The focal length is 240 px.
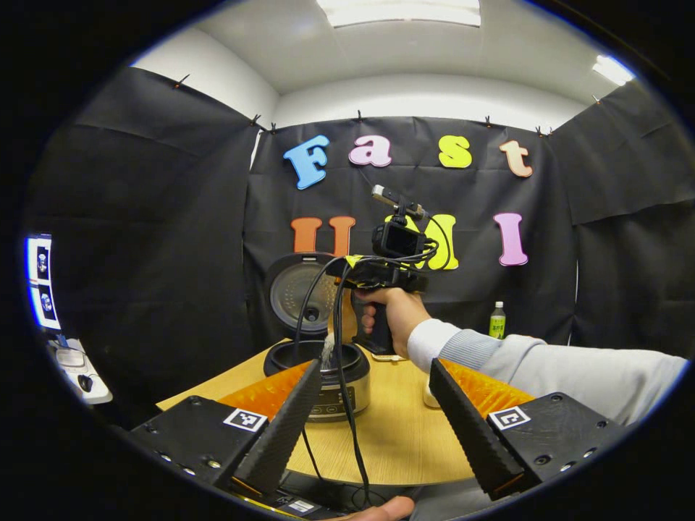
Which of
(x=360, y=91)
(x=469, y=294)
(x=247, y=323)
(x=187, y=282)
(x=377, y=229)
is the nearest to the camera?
(x=377, y=229)

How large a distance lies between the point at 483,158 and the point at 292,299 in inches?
48.74

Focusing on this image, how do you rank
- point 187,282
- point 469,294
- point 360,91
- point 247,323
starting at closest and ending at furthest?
point 187,282, point 469,294, point 247,323, point 360,91

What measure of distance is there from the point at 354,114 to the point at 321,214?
82.0 centimetres

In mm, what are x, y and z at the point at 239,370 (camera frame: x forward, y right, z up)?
(609, -363, -391)

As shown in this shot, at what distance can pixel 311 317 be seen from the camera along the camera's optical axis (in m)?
0.569

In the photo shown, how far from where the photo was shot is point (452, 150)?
40.85 inches

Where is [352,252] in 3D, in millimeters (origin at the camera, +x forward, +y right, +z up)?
(1107, 25, 41)

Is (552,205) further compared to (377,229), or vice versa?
(552,205)

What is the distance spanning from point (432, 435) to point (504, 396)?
0.390m

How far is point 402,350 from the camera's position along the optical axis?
0.254 meters

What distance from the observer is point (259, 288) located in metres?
1.134

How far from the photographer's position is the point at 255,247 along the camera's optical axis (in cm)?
113.4

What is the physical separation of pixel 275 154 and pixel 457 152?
1.042 meters

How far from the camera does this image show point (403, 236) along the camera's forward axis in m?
0.347

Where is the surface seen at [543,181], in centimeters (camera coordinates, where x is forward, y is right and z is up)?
(86.8, 106.7, 52.6)

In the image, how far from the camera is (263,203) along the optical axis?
45.56 inches

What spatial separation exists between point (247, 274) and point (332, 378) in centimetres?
92.9

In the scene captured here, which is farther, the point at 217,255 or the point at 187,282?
the point at 217,255

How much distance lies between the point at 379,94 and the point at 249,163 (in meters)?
1.093

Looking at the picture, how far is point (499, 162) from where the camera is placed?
0.968 m

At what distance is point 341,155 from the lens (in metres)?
1.150
